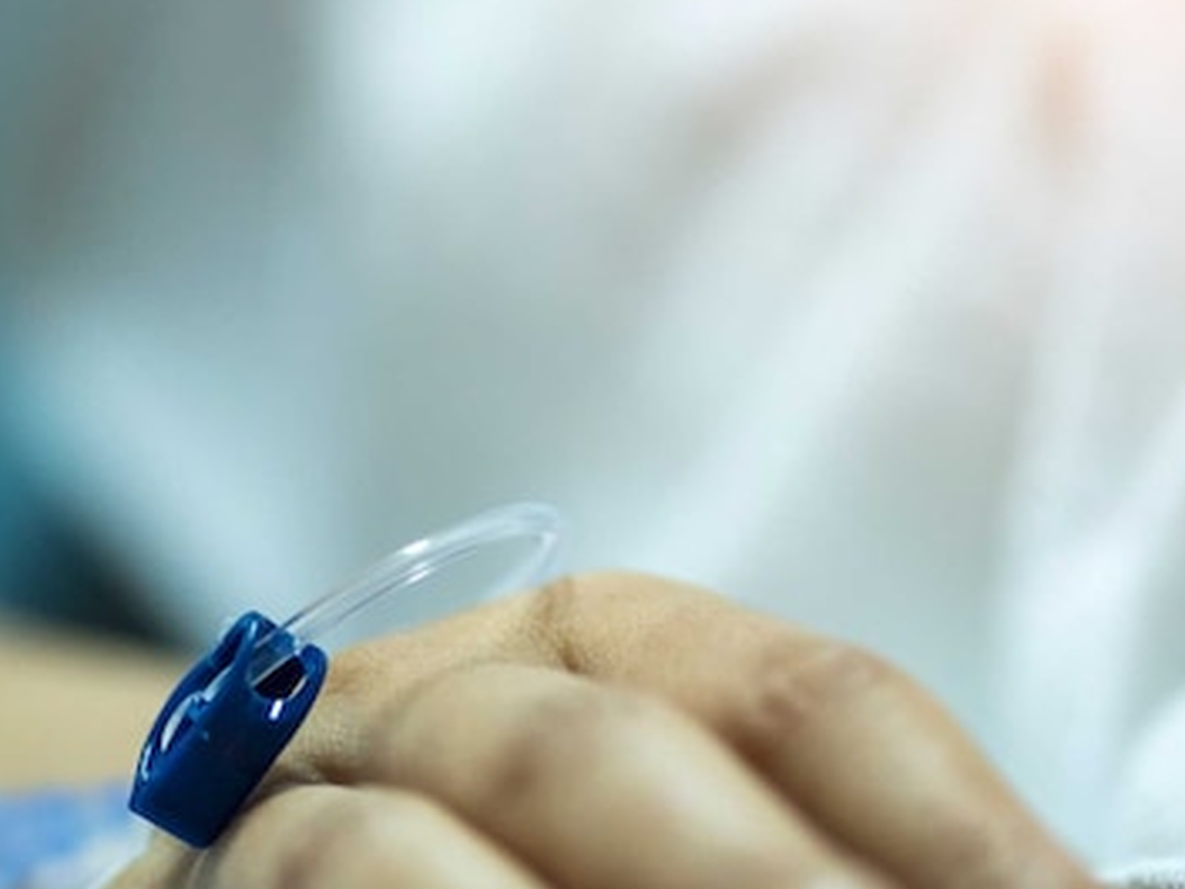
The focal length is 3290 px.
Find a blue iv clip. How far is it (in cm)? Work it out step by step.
Location: (226, 729)
Edges: (159, 826), (290, 635)
Span in the image = √((290 - 159)² + (826 - 635)²) = 232 px
Physical span ≈ 2.5 cm
Distance = focal length × physical span / span in the image = 3290 × 2.5 / 232 = 35.5 cm
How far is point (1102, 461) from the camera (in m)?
0.459
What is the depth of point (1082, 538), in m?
0.457
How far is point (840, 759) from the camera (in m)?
0.330
